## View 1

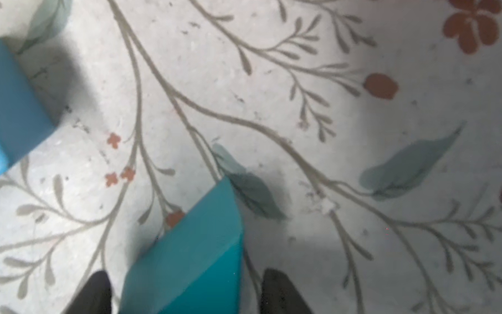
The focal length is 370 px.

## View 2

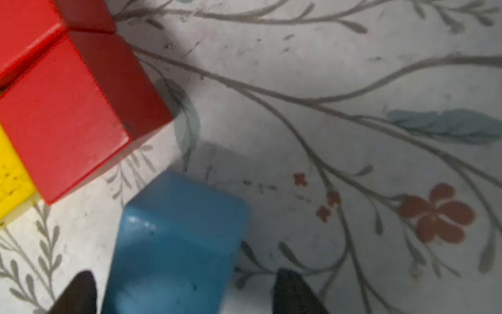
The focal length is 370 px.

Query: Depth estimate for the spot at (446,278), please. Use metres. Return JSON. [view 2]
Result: {"value_m": 0.112}
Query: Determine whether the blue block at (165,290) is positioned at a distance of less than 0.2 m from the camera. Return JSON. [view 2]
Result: {"value": true}
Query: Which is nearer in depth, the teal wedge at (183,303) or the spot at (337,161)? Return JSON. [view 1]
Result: {"value": "teal wedge at (183,303)"}
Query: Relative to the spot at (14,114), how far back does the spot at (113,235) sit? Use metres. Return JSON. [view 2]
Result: {"value_m": 0.038}
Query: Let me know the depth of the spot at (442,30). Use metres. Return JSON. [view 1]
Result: {"value_m": 0.107}
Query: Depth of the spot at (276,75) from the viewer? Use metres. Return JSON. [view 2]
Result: {"value_m": 0.105}
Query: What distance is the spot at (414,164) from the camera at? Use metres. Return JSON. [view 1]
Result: {"value_m": 0.117}
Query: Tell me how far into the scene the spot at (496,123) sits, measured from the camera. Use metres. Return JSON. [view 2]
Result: {"value_m": 0.101}
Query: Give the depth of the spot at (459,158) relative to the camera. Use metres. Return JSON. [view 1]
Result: {"value_m": 0.119}
